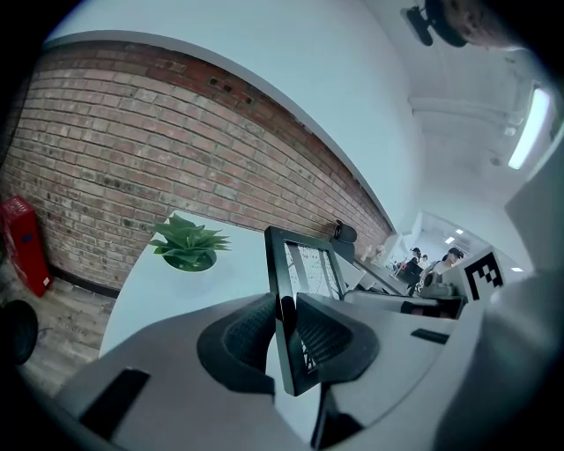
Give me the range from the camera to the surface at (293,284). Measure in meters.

Roughly 0.120 meters.

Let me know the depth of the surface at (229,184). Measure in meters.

It's 0.631 meters away.

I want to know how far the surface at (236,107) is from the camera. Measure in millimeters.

484 millimeters or so.

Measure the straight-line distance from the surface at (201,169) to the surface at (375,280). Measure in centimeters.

Close to 165.3 centimeters.

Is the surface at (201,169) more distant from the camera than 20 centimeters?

yes

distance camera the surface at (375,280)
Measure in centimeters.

Depth: 114.5 centimeters.

